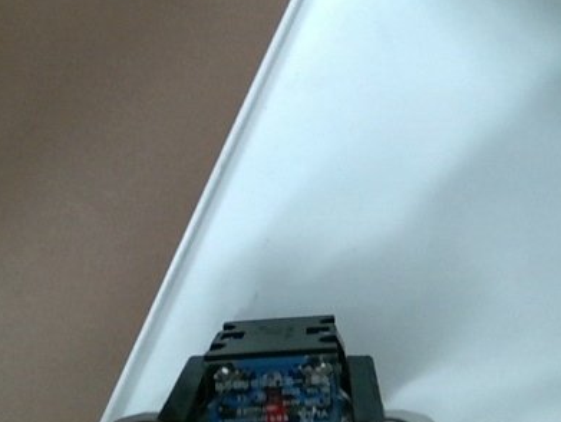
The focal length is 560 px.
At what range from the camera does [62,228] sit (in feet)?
0.856

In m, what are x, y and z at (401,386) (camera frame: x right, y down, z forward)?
(0.047, 0.068, 0.217)

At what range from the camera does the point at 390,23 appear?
0.201 m

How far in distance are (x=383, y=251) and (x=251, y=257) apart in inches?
2.03

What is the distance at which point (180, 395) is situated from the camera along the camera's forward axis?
141mm

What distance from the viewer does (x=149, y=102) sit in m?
0.246

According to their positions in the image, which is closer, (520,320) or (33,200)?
(520,320)

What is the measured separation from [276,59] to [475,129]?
81 millimetres

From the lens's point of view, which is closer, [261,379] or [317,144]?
[261,379]

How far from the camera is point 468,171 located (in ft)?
0.670

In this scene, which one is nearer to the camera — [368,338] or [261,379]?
[261,379]

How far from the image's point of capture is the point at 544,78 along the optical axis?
0.642ft

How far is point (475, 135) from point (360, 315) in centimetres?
8.1

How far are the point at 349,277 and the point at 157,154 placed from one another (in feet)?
0.335

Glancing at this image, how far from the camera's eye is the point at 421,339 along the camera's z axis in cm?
21.4

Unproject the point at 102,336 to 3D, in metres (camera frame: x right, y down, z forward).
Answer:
(-0.083, 0.059, 0.269)

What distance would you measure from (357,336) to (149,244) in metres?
0.104

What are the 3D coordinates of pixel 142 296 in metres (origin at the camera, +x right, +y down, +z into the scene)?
(-0.063, 0.039, 0.263)

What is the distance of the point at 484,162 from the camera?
0.666ft

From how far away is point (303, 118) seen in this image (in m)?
0.211

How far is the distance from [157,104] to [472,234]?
0.472 feet

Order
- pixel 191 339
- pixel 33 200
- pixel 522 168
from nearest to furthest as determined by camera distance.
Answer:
pixel 522 168 < pixel 191 339 < pixel 33 200

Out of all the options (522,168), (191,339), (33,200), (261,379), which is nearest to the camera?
(261,379)
